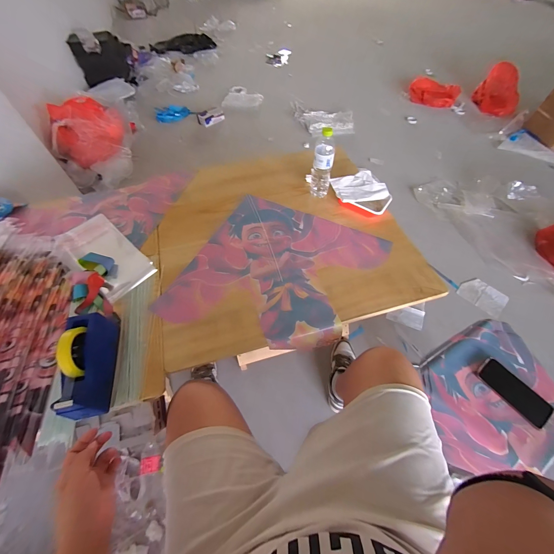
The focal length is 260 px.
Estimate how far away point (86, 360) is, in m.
0.547
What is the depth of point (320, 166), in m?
0.846
